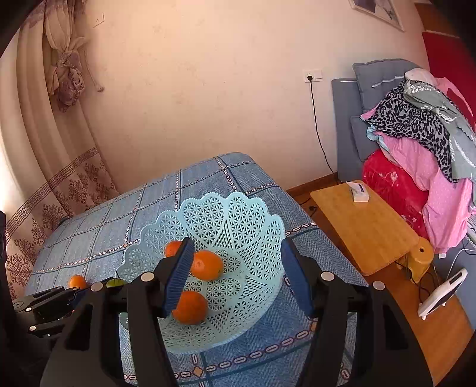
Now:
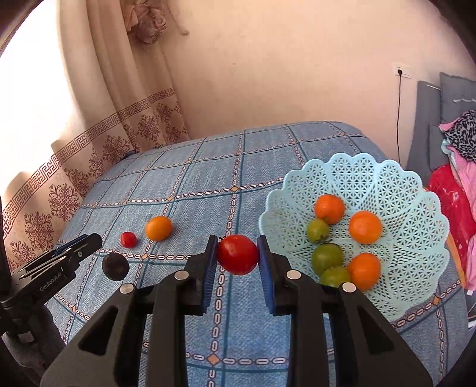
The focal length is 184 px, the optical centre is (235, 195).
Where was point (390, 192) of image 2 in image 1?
[242, 223]
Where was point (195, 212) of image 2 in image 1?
[100, 269]
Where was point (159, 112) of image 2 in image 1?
[87, 172]
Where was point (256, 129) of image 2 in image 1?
[155, 181]
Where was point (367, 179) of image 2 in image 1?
[218, 215]
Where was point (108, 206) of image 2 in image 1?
[49, 270]
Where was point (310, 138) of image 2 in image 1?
[192, 181]
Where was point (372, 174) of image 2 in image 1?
[222, 210]
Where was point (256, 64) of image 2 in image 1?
[165, 109]
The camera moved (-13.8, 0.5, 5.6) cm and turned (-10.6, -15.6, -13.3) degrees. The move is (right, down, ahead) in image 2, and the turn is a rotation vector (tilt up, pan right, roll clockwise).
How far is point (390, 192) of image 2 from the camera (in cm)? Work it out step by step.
In image 1: (242, 223)
Lens distortion: too large to triangulate
Depth by eye ≈ 18.0 cm
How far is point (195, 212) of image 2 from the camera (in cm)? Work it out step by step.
In image 1: (100, 269)
Lens distortion: too large to triangulate
Depth by eye ≈ 29.5 cm
